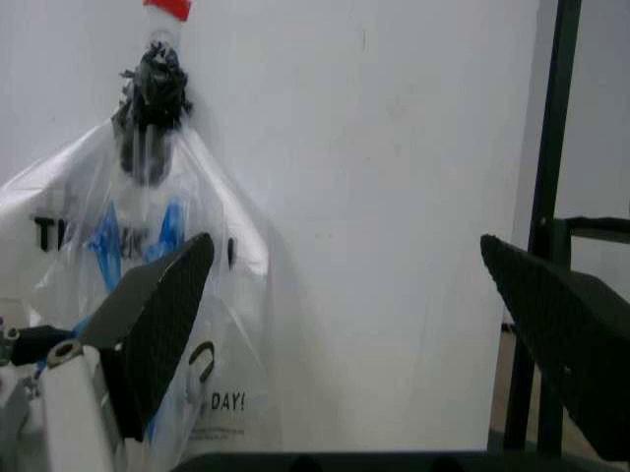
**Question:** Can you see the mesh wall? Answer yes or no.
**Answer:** no

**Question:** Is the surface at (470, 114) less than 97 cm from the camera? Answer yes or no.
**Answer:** yes

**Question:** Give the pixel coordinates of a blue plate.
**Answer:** I can't see the blue plate here.

